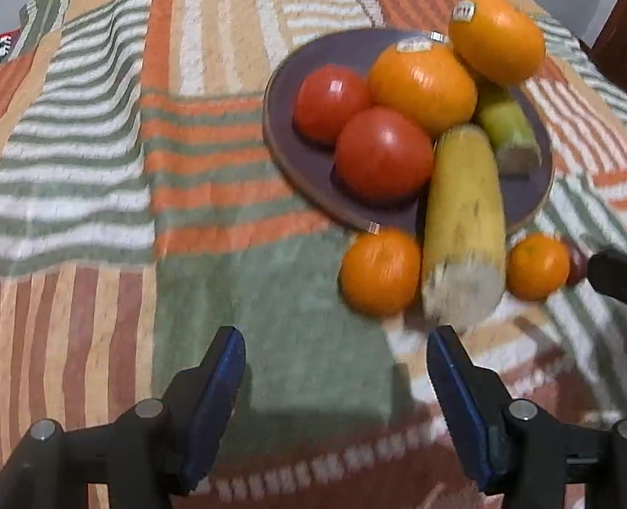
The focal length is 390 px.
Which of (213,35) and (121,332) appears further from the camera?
(213,35)

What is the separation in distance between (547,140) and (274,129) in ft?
0.602

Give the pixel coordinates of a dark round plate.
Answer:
(287,82)

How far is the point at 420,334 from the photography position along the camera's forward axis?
0.553 feet

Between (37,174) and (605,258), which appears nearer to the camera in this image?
(605,258)

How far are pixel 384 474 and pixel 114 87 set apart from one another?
11.70 inches

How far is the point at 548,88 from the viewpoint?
0.916 feet

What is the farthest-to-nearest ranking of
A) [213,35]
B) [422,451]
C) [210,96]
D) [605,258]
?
[213,35] → [210,96] → [422,451] → [605,258]

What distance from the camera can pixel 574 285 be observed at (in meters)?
0.178

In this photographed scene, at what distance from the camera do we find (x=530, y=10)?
0.402m

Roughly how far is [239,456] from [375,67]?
20.9cm

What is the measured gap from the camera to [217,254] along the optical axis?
0.185 meters

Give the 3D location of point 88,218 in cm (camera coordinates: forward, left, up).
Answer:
(19.1, 12.8, 1.9)

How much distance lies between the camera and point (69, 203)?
193 millimetres

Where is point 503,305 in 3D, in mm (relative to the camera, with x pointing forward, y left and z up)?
(176, -95, -27)

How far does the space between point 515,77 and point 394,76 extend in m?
0.077

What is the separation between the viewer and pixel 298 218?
0.200m

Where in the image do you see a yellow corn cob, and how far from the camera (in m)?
(465, 214), 0.149 m

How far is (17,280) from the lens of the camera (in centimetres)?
16.7
